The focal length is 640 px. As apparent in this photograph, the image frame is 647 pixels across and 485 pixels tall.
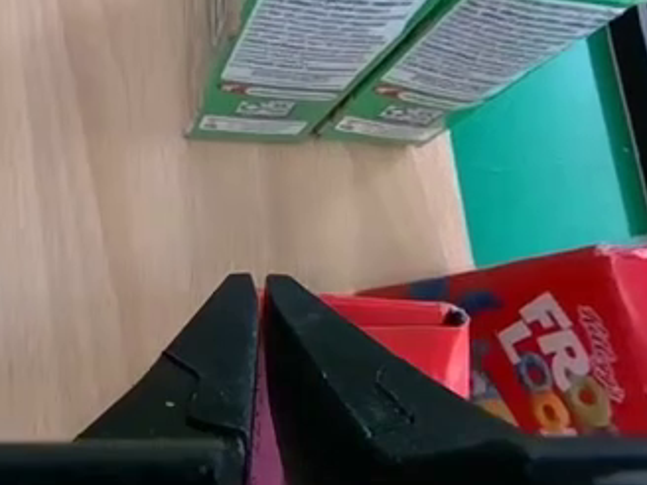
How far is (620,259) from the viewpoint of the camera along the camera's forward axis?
0.135 m

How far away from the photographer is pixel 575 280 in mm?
142

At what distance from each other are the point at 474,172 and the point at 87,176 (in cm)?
18.6

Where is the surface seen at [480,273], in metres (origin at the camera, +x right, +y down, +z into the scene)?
(0.038, 0.007, 0.171)

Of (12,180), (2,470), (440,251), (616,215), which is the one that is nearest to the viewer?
(2,470)

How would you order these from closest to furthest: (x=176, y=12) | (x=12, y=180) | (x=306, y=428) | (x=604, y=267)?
(x=306, y=428) < (x=604, y=267) < (x=12, y=180) < (x=176, y=12)

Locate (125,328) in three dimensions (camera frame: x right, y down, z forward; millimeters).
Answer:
(-68, 29, 215)

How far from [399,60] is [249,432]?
136 mm

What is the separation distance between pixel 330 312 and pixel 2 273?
154 mm

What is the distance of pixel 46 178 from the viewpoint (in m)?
0.211

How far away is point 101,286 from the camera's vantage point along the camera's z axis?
0.214m

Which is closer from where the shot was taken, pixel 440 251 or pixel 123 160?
pixel 123 160

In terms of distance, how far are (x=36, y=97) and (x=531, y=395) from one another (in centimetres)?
17.9

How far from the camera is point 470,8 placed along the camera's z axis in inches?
5.93

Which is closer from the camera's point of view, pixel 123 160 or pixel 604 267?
pixel 604 267

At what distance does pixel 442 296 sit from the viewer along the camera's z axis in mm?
189

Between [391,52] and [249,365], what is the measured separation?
12.6 centimetres

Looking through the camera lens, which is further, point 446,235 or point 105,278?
point 446,235

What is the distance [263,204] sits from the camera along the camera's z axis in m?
0.238

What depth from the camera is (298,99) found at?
193mm

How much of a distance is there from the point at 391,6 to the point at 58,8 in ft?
0.461

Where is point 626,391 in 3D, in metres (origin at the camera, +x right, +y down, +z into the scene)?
(0.057, 0.028, 0.137)

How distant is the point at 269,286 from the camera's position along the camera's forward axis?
10.1 cm
